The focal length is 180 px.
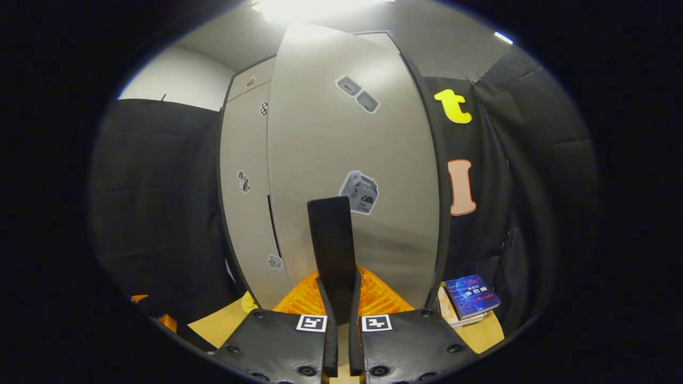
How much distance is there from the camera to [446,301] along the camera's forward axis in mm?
520

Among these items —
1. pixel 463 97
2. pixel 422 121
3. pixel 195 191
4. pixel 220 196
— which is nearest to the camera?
pixel 422 121

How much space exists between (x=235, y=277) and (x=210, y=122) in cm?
142.5

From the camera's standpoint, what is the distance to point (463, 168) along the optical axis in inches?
29.67

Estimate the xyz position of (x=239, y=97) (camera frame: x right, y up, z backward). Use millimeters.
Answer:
(-290, 310, -338)

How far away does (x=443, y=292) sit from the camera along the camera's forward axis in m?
0.60

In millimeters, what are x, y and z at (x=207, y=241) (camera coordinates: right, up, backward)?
(-1002, -382, -936)

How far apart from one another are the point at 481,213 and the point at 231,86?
1313 mm

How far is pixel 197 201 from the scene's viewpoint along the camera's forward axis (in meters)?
0.91

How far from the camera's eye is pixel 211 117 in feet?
2.97

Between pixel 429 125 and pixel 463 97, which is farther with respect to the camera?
pixel 463 97

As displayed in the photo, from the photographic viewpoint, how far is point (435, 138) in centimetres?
23.6

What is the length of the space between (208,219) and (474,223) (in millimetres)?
1756

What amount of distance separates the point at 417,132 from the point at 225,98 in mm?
551

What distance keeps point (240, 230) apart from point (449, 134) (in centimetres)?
103.9

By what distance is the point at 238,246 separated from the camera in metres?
0.38

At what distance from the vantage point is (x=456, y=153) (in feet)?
2.49

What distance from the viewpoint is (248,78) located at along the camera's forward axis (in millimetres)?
331

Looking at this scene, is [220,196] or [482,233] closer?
[220,196]

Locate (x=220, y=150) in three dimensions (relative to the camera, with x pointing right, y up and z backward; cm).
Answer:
(-33.2, 14.0, -36.3)

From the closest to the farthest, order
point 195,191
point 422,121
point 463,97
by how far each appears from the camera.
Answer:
point 422,121
point 463,97
point 195,191

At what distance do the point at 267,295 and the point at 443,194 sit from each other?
52.1cm

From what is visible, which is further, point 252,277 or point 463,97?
point 463,97
